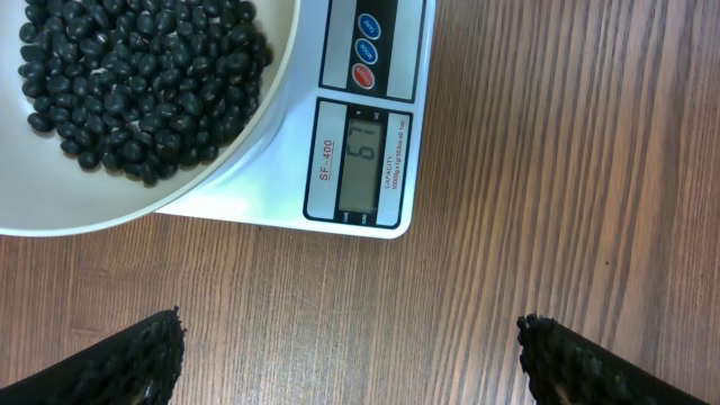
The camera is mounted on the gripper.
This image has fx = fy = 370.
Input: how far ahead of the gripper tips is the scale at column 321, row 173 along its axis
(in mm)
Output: 117 millimetres
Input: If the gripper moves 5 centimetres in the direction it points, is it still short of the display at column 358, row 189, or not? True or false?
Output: true
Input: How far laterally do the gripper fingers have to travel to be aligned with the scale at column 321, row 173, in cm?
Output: 2.1 centimetres to the left
